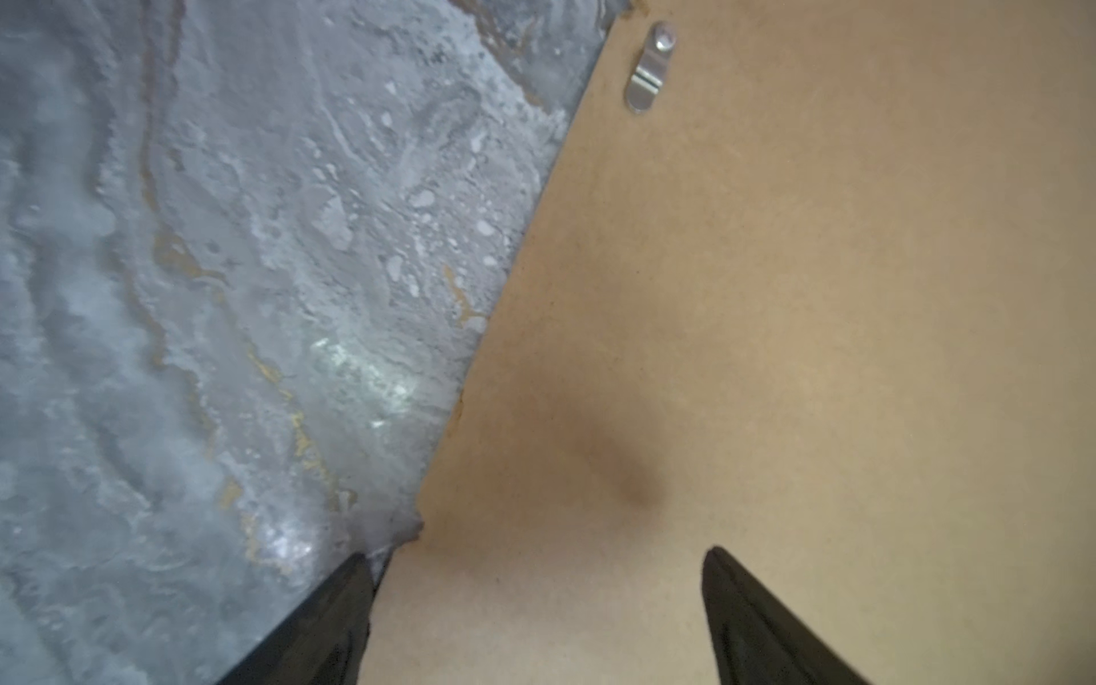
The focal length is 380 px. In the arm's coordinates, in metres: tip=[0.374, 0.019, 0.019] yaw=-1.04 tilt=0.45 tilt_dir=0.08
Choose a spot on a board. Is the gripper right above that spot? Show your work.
Board: pixel (771, 326)
Where the gripper would land: (525, 548)
Offset right in the image: about 0.072 m
Offset up in the image: about 0.056 m
Image right, in the arm's axes = (cos(yaw), sin(yaw)) = (cos(-1.04), sin(-1.04)) = (0.506, -0.862)
Image up, in the arm's axes = (-sin(yaw), cos(yaw)) = (0.862, 0.506)
Move = offset right * image right + offset up * image up = 0.072 * (0.506, -0.862) + 0.056 * (0.862, 0.506) = (0.085, -0.034) m
New position = tip + move = (0.374, 0.019) + (0.085, -0.034) = (0.459, -0.015) m
Length of the move = sqrt(0.085^2 + (-0.034)^2) = 0.092 m
Lined up (within 0.02 m)? 0.092 >= 0.02, so no
